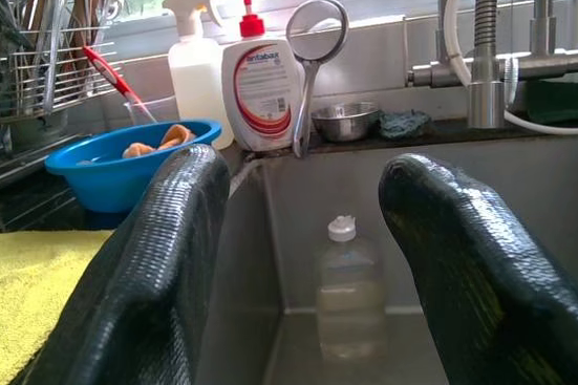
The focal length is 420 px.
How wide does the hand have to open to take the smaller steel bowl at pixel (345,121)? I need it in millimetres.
74
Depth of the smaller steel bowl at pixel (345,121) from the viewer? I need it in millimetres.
483
